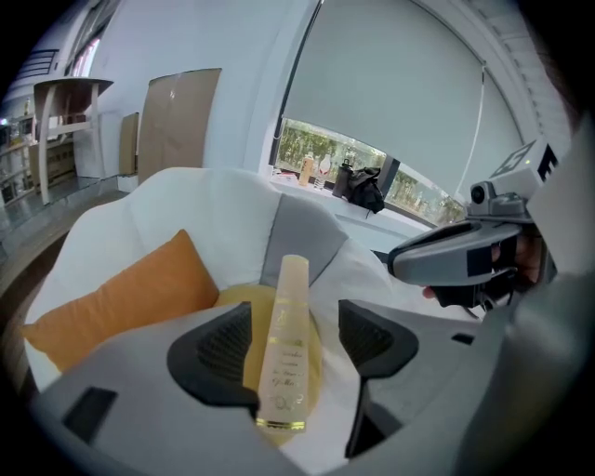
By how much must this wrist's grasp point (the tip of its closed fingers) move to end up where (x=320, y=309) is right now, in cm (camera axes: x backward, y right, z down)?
(-22.3, 5.3, 13.2)

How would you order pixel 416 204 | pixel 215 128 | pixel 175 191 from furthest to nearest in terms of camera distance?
pixel 416 204 → pixel 215 128 → pixel 175 191

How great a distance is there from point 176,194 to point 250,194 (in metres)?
0.217

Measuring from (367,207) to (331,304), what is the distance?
0.706 meters

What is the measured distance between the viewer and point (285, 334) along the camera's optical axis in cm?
13.2

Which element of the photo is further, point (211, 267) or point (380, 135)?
point (380, 135)

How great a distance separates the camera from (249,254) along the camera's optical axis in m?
0.394

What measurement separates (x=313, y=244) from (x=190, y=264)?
32.9 cm

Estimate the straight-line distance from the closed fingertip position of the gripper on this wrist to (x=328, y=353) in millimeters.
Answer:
257

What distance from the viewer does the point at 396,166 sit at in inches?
36.22

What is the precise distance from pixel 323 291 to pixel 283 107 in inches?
42.36

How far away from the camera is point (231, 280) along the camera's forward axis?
14.64 inches

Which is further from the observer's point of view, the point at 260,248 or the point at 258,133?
the point at 258,133

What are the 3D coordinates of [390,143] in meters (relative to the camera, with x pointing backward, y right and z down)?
(-0.803, 0.685, -0.685)

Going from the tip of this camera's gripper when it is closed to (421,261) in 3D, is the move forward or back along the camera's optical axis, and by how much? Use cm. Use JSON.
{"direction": "back", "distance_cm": 2.9}

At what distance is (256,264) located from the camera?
40.4 cm

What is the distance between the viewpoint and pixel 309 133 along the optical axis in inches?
36.70

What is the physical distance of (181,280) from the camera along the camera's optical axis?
0.231 metres

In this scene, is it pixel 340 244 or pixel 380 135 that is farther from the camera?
pixel 380 135

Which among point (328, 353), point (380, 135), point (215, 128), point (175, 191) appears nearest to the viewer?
point (328, 353)

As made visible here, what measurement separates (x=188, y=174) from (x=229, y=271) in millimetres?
323

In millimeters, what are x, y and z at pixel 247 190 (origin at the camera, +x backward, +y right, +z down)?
(-414, -152, -147)

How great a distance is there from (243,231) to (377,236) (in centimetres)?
96.1

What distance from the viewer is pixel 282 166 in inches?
40.70

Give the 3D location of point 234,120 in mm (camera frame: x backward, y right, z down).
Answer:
(-600, -338, -639)

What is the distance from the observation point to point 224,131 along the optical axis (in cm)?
62.7

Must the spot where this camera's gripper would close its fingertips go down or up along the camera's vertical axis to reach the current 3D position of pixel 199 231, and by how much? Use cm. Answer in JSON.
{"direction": "up", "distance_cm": 6.9}
